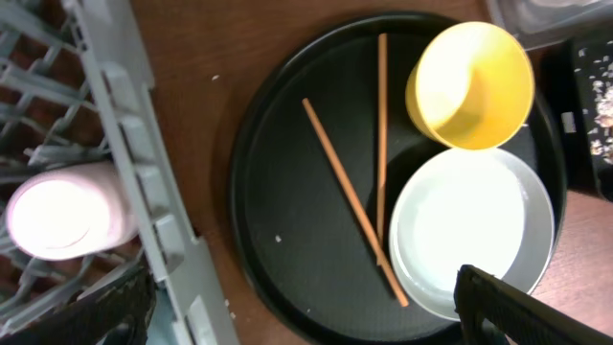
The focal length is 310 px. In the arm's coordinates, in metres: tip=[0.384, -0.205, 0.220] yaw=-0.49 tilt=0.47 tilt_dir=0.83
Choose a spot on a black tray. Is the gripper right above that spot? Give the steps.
Black tray: pixel (313, 273)
Where the gripper would land: (277, 204)
Offset right in the picture ~ 0.039 m
Offset up in the picture ~ -0.072 m
Picture right, in the arm's axes = (cos(yaw), sin(yaw)) = (cos(-0.49), sin(-0.49)) = (0.882, -0.471)
Picture up, in the arm's axes = (-sin(yaw), cos(yaw)) = (0.471, 0.882)
Move = offset right * picture right + offset up * picture up = 0.039 * (0.882, -0.471) + (-0.072) * (0.471, 0.882) = (0.000, -0.082) m
Goal = tip + move = (0.384, -0.205) + (0.000, -0.082) = (0.384, -0.287) m
Length of the move = sqrt(0.000**2 + (-0.082)**2) = 0.082 m
Lined up (within 0.02 m)? 0.082 >= 0.02, so no
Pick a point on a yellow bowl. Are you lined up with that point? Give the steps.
Yellow bowl: pixel (471, 80)
Where the gripper would land: (277, 204)
Offset right in the picture ~ 0.208 m
Offset up in the picture ~ 0.136 m
Picture right, in the arm's axes = (cos(yaw), sin(yaw)) = (cos(-0.49), sin(-0.49)) = (0.882, -0.471)
Picture up, in the arm's axes = (-sin(yaw), cos(yaw)) = (0.471, 0.882)
Move = offset right * picture right + offset up * picture up = 0.208 * (0.882, -0.471) + 0.136 * (0.471, 0.882) = (0.248, 0.022) m
Goal = tip + move = (0.384, -0.205) + (0.248, 0.022) = (0.632, -0.183) m
Length of the move = sqrt(0.248**2 + 0.022**2) = 0.249 m
Lined up (within 0.02 m)? 0.249 >= 0.02, so no
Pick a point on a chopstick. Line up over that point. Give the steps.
Chopstick: pixel (339, 171)
Where the gripper would land: (277, 204)
Offset right in the picture ~ 0.063 m
Offset up in the picture ~ 0.036 m
Picture right, in the arm's axes = (cos(yaw), sin(yaw)) = (cos(-0.49), sin(-0.49)) = (0.882, -0.471)
Picture up, in the arm's axes = (-sin(yaw), cos(yaw)) = (0.471, 0.882)
Move = offset right * picture right + offset up * picture up = 0.063 * (0.882, -0.471) + 0.036 * (0.471, 0.882) = (0.073, 0.002) m
Goal = tip + move = (0.384, -0.205) + (0.073, 0.002) = (0.457, -0.203) m
Length of the move = sqrt(0.073**2 + 0.002**2) = 0.073 m
Already lined up (within 0.02 m)? 0.073 >= 0.02, so no
